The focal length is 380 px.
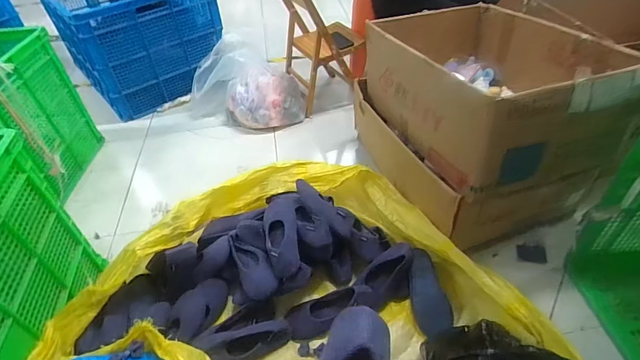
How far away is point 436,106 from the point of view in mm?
977

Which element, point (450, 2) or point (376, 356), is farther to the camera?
point (450, 2)

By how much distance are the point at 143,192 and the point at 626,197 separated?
166.6cm

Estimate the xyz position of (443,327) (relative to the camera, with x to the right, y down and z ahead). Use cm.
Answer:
(30.9, 37.0, 95.4)

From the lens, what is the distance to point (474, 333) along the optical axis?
91.4 centimetres

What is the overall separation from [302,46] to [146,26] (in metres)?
0.74

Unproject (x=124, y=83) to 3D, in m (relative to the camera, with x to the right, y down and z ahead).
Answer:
(-0.956, -0.473, 1.868)

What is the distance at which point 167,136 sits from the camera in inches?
72.69

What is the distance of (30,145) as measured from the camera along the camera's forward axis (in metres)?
1.37

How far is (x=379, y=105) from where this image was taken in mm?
1346

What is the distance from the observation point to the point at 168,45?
6.196ft

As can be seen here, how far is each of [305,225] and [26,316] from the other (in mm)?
711

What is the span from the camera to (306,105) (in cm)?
181.0

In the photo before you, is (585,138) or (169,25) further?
(169,25)

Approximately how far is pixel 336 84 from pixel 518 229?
3.903ft

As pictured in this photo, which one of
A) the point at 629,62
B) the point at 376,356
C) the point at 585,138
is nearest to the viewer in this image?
the point at 376,356

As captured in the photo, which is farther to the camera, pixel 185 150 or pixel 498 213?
pixel 185 150

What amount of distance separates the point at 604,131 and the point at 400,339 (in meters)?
0.79

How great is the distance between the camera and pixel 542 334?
2.945 feet

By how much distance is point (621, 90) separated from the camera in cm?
87.5

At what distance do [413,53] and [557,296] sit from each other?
75.7cm

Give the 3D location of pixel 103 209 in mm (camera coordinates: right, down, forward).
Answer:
(-860, 118, 1511)

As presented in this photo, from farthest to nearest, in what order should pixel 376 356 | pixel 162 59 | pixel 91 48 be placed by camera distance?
pixel 162 59 → pixel 91 48 → pixel 376 356
